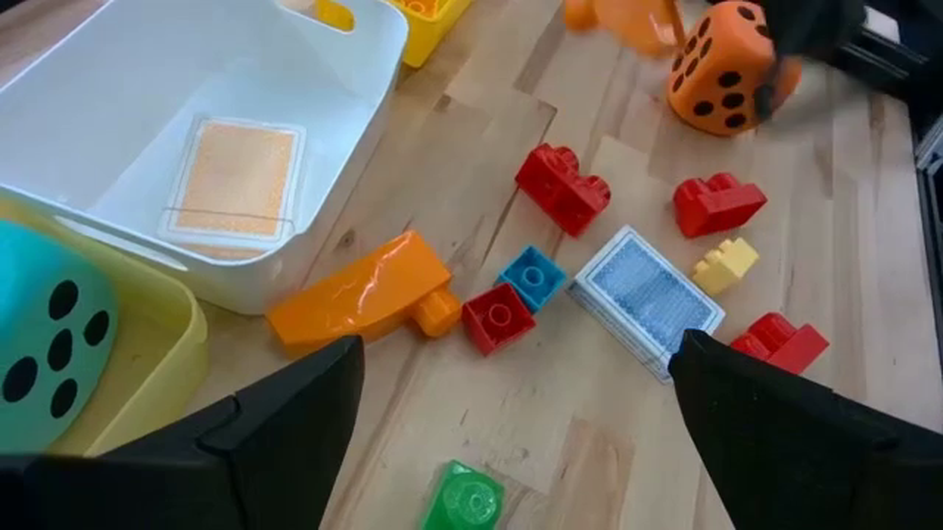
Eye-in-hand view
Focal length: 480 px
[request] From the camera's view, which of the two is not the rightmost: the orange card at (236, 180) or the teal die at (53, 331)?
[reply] the teal die
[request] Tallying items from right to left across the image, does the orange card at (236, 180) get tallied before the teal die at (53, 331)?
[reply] yes
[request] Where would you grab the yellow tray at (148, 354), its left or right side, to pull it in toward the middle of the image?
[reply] right
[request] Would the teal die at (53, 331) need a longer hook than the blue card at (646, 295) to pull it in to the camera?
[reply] no
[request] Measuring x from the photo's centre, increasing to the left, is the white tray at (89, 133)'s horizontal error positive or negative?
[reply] positive
